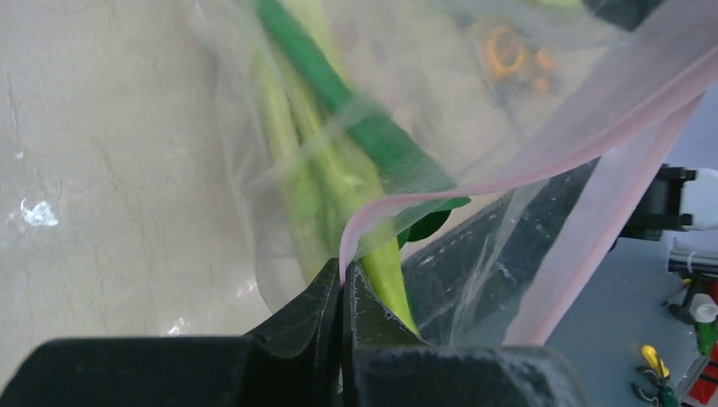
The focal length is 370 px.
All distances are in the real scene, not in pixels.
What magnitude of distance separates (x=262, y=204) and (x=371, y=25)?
21.2cm

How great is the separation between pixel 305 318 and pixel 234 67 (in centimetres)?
27.6

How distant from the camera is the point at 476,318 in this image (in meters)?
0.45

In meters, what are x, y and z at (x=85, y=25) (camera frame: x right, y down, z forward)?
(-0.199, -0.128, 0.258)

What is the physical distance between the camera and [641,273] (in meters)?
0.64

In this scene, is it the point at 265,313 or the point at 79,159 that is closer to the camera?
the point at 79,159

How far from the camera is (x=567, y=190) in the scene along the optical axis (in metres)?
0.51

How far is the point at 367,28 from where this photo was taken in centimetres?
36.6

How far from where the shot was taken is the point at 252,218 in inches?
12.53

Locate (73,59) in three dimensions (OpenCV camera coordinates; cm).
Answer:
(-20.5, -10.2, 25.5)

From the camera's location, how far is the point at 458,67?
0.42m

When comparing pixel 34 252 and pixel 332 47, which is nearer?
pixel 34 252

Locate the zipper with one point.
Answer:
[542,173]

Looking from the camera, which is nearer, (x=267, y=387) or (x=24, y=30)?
(x=267, y=387)

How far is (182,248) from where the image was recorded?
11.59 inches

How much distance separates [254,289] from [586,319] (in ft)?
1.70

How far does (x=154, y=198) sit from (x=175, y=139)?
4.9cm

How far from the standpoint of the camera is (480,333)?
452 mm
